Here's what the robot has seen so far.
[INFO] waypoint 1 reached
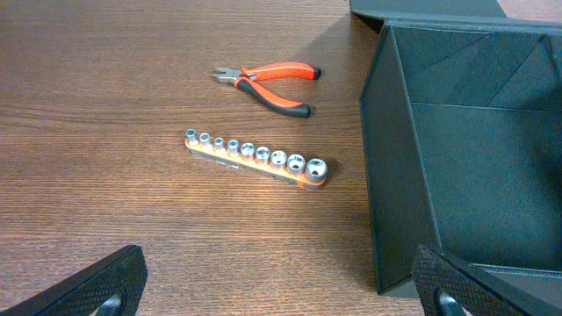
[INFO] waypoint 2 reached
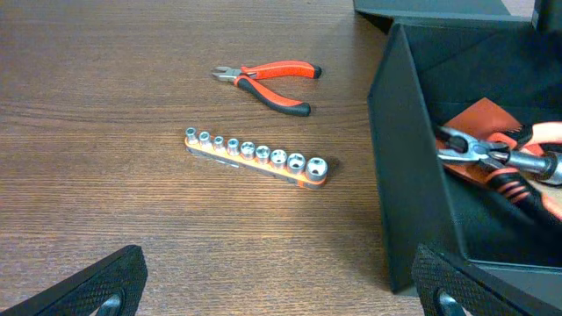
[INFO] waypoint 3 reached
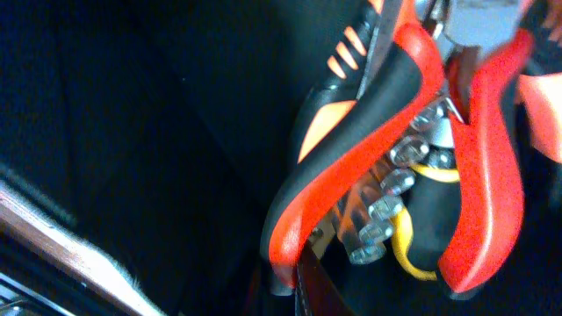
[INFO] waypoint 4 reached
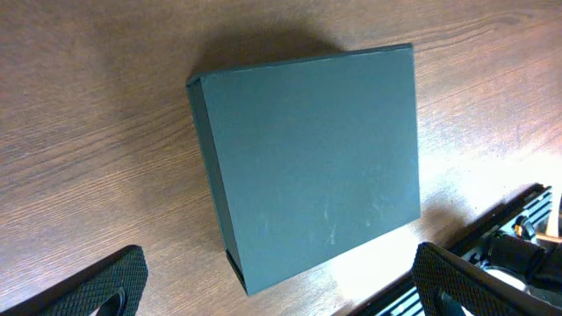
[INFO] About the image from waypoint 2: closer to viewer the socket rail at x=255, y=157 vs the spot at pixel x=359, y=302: the spot at pixel x=359, y=302
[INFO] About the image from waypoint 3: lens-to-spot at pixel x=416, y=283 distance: 116mm
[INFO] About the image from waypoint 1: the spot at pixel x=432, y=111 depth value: 276mm
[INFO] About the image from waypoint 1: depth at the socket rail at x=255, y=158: 232mm
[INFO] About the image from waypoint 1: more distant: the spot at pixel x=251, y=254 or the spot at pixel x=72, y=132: the spot at pixel x=72, y=132
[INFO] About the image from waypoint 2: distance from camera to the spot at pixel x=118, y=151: 248mm
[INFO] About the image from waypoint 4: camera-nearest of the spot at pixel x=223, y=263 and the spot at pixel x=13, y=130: the spot at pixel x=13, y=130
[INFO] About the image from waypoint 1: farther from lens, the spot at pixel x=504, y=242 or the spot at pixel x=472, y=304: the spot at pixel x=504, y=242
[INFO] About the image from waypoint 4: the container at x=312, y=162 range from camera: 240mm
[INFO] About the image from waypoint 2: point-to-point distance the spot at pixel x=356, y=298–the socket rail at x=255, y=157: 125mm
